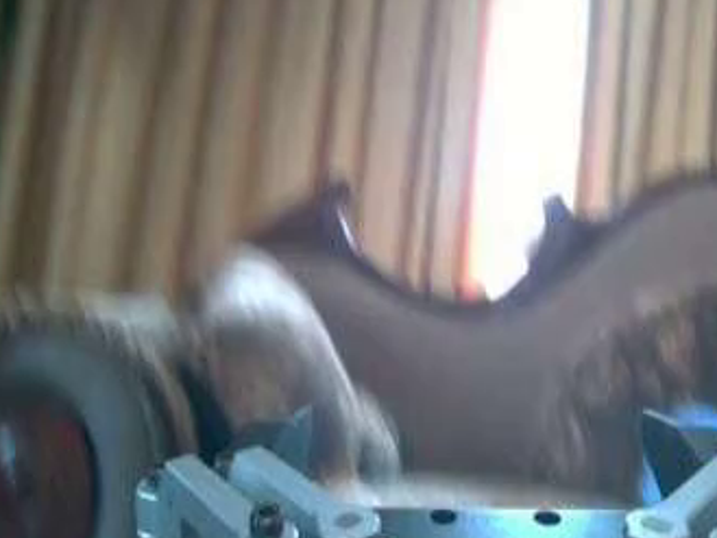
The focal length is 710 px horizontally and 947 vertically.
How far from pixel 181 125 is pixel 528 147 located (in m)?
1.196

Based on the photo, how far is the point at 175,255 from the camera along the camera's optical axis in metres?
2.473

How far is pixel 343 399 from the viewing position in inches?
43.75

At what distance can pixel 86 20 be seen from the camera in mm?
2435

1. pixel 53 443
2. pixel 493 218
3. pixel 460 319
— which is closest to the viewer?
pixel 53 443

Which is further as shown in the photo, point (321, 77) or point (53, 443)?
point (321, 77)

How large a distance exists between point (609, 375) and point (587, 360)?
5.3cm

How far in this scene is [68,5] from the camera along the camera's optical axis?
243.2cm

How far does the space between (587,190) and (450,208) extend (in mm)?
494

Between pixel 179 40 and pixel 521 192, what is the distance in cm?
123.5

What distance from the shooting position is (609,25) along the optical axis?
8.275 feet

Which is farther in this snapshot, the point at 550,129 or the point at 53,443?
the point at 550,129

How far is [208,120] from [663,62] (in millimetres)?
1670

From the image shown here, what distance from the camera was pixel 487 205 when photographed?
2.431 meters

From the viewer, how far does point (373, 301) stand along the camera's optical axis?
1.784 m

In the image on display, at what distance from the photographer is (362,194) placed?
246.8 cm

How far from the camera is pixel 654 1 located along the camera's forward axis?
2.541 m

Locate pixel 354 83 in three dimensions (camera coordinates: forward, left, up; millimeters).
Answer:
(2463, 12, 487)

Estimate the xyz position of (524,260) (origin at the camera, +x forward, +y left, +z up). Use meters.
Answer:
(1.889, -0.451, 0.018)

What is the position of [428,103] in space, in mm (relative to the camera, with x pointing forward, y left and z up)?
(2462, -248, 439)

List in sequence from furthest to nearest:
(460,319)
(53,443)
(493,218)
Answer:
(493,218), (460,319), (53,443)

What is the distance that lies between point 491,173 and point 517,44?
38.2 cm
